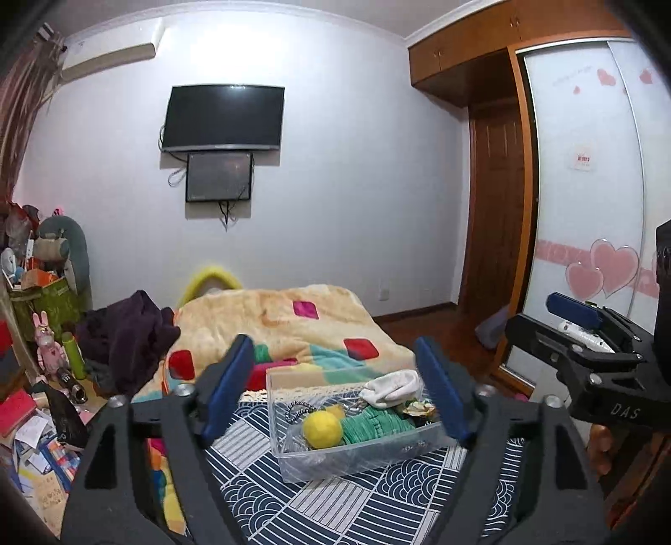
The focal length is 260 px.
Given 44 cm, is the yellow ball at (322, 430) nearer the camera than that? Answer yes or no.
Yes

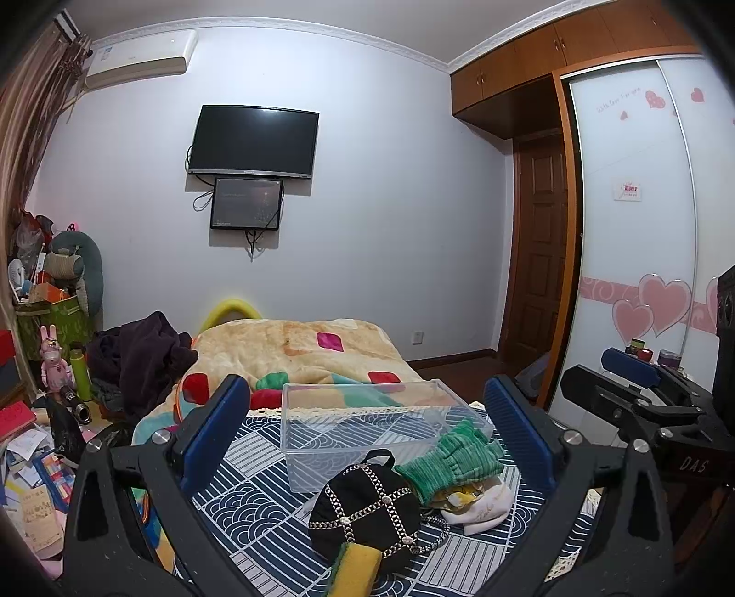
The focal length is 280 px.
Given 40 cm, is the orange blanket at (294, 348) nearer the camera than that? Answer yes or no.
No

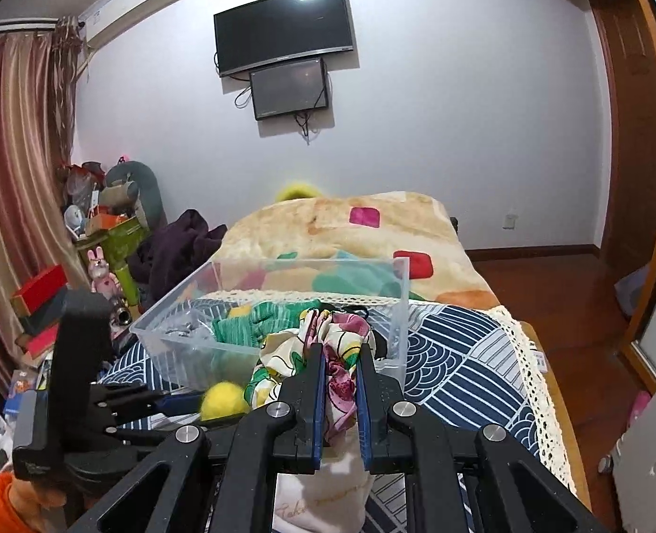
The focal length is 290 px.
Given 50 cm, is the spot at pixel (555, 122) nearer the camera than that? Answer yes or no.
No

